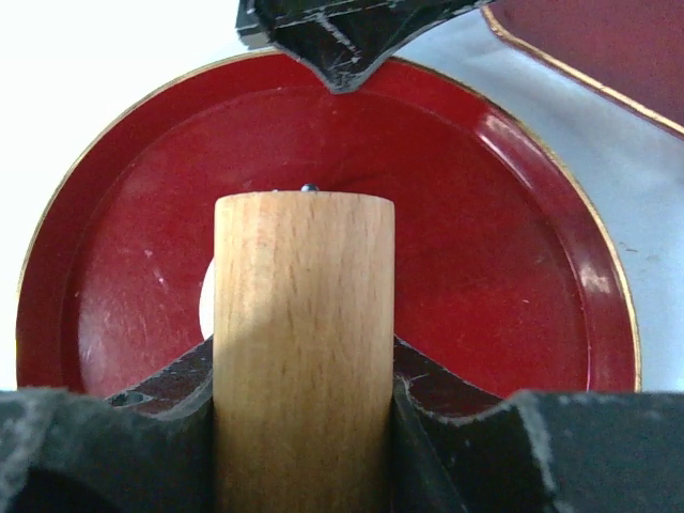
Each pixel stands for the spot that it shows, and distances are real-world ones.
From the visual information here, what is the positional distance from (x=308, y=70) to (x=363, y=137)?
43 millimetres

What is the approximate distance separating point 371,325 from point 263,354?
19 mm

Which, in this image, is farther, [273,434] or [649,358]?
[649,358]

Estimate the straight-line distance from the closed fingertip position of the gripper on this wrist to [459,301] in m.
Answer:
0.11

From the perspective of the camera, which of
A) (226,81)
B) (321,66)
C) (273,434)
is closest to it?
(273,434)

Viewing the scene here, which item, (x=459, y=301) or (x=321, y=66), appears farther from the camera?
(x=459, y=301)

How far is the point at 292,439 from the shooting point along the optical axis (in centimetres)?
7.5

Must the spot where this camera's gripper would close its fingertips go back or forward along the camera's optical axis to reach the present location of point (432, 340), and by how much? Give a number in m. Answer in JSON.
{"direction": "forward", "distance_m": 0.084}

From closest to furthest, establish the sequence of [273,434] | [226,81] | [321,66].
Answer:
[273,434] < [321,66] < [226,81]

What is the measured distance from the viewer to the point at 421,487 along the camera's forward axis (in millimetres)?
64

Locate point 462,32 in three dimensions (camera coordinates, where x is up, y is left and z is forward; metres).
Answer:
(0.111, -0.059, 0.232)

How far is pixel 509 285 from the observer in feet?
0.75

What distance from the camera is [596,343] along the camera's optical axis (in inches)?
8.83

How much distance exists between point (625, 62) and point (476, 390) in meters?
0.21

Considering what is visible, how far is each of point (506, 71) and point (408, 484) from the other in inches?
8.47

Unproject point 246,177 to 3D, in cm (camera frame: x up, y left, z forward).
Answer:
(4.1, 5.1, 24.0)

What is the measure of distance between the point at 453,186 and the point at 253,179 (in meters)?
0.10

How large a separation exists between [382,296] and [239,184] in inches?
6.85

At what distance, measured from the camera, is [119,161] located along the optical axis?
23.6 centimetres

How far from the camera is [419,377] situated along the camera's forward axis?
8.8 cm

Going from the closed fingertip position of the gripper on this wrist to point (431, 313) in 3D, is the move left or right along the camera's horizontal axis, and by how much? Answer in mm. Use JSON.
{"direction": "right", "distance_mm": 56}

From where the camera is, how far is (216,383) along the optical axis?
7.9 cm

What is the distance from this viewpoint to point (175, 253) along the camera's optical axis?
24.3 centimetres

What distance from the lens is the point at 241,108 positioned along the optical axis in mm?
239

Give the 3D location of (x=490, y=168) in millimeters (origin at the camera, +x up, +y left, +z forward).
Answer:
(43, -72, 230)

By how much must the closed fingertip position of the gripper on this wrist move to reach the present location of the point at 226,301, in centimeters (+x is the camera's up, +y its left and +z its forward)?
(1.0, 0.8, -6.9)

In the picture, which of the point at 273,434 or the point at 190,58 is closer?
the point at 273,434
